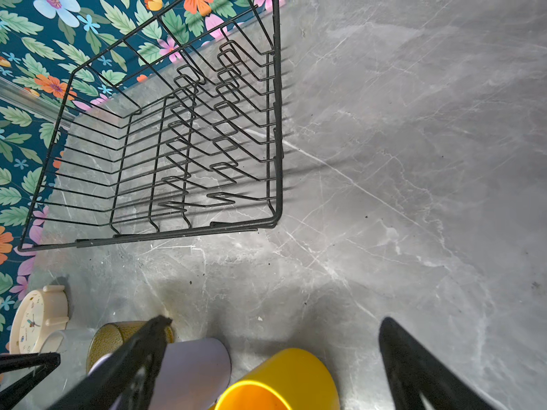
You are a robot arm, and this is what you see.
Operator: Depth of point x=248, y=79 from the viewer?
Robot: ~387 mm
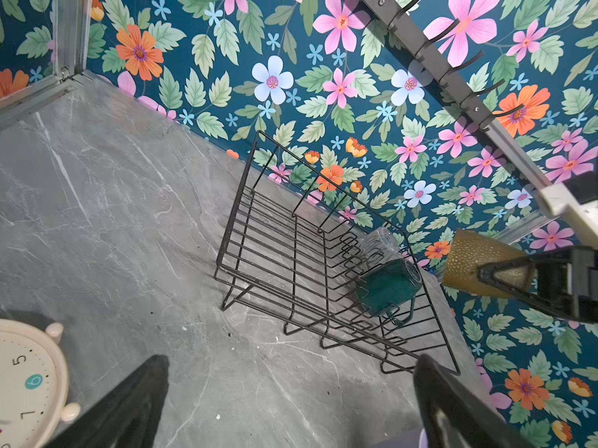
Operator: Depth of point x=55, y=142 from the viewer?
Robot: ~358 mm
